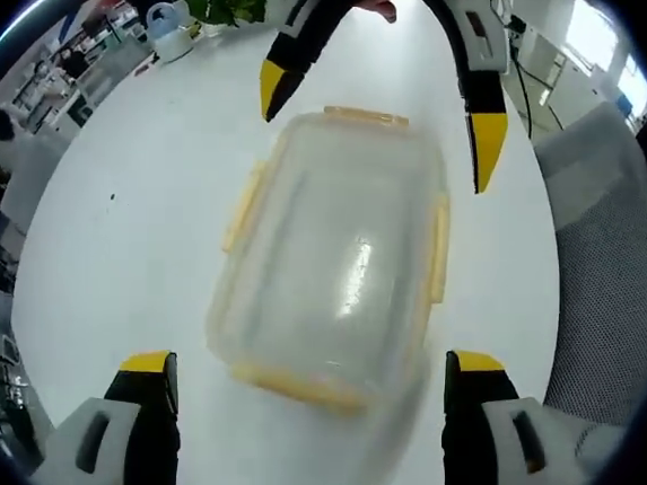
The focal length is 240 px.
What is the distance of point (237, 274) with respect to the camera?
191 mm

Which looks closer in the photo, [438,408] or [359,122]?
[438,408]

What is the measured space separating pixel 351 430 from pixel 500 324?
148 mm

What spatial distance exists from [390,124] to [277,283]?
0.672 feet

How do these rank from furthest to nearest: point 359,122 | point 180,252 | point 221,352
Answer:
point 359,122 → point 180,252 → point 221,352

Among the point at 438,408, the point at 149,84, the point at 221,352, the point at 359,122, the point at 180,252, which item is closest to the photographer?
the point at 438,408

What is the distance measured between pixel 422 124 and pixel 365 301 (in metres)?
0.207

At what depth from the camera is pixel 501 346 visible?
14.5 cm

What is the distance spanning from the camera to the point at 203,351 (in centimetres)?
17.0

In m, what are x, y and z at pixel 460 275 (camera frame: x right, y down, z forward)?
(0.112, 0.027, 0.172)

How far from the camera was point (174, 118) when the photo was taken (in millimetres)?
298

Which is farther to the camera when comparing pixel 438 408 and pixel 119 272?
pixel 119 272

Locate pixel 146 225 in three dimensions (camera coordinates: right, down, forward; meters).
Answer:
(-0.208, -0.021, 0.224)

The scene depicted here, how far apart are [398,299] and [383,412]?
8.9 centimetres

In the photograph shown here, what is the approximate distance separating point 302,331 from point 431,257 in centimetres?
11.8

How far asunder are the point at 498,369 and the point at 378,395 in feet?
0.331

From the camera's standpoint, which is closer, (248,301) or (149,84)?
(248,301)

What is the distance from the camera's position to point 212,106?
29.1 centimetres

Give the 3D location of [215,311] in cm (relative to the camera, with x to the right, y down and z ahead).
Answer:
(-9.1, 5.8, 18.1)

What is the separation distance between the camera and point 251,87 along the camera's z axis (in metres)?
0.296

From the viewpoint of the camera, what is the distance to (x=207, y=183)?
232 millimetres

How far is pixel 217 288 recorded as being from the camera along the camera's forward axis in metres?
0.189

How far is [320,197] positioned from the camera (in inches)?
8.24
